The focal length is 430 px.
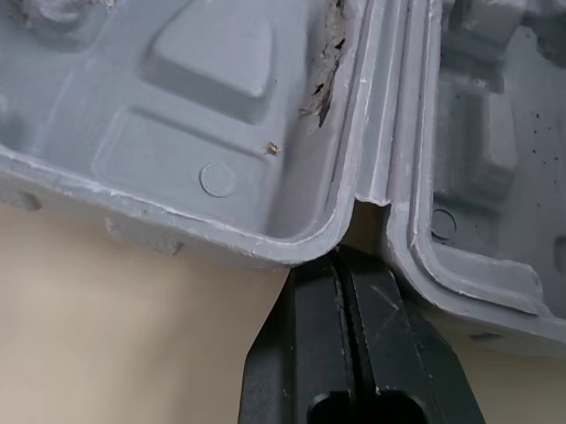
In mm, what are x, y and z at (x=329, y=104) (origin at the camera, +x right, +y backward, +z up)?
(10, -95, 23)

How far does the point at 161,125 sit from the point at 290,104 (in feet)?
0.106

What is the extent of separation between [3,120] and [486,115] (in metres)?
0.111

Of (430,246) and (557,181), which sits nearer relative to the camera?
(430,246)

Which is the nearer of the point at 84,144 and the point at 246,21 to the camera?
the point at 84,144

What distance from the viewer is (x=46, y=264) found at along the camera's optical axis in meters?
0.096

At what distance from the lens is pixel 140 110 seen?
0.098m

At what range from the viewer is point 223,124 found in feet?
0.338

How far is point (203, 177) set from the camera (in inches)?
3.69

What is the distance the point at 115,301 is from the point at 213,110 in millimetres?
49

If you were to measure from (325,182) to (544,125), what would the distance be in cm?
8.7

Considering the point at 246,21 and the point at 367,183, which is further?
the point at 246,21

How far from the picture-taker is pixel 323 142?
8.9 centimetres

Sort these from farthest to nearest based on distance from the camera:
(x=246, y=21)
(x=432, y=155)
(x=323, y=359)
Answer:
1. (x=246, y=21)
2. (x=432, y=155)
3. (x=323, y=359)

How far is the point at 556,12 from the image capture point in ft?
0.477

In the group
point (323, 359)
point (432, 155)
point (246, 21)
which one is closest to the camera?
point (323, 359)

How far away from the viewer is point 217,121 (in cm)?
10.3

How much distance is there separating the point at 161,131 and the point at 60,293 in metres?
0.041

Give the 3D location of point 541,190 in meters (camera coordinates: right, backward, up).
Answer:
(0.070, -0.117, 0.006)

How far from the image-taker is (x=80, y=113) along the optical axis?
0.301 feet

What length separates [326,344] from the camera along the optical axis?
0.063 meters

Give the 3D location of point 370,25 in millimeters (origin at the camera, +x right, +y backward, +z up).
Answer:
(20, -97, 42)

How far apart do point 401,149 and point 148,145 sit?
2.09 inches
